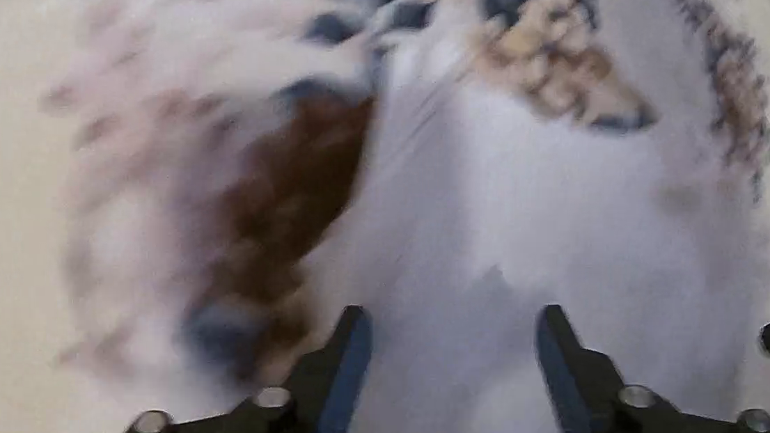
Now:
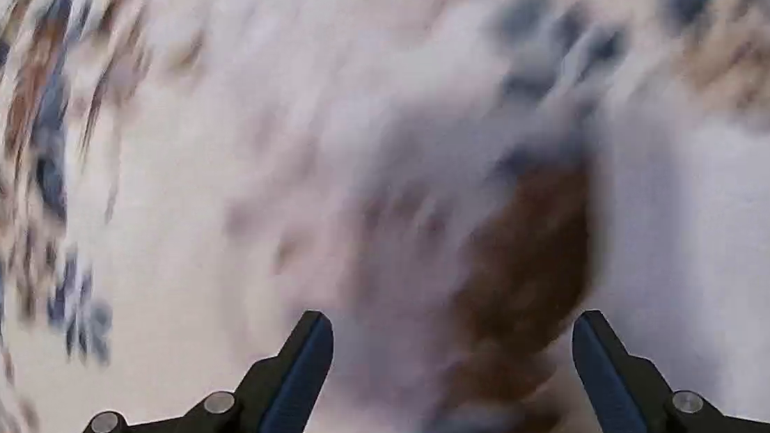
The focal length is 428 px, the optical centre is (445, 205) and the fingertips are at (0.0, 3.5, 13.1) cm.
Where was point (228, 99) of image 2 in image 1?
out of view
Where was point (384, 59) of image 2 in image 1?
out of view
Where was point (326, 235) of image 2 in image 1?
[131, 118]
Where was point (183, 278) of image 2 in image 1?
[5, 143]
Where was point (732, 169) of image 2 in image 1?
[507, 141]
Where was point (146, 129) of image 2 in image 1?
out of view
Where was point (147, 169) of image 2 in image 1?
out of view
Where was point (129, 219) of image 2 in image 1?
out of view
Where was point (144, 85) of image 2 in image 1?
out of view
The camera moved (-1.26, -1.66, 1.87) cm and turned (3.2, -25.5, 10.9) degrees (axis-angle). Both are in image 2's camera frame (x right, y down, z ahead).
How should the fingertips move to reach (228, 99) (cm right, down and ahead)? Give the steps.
Same point in image 1: out of view, so can't triangulate
Depth: about 14.9 cm
Right of the camera: about -8.6 cm
Down from the camera: about -4.1 cm
Offset = (right, down, depth) - fingertips = (-8.6, -4.1, 14.9) - (0.0, 3.5, 13.1) = (-8.6, -7.6, 1.8) cm
Is that point where the fingertips would close? no
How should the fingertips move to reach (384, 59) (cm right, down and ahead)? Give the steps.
Same point in image 1: out of view, so can't triangulate
Depth: about 15.2 cm
Right of the camera: about -2.3 cm
Down from the camera: about -5.4 cm
Offset = (right, down, depth) - fingertips = (-2.3, -5.4, 15.2) - (0.0, 3.5, 13.1) = (-2.3, -8.9, 2.1) cm
Is that point where the fingertips would close? no
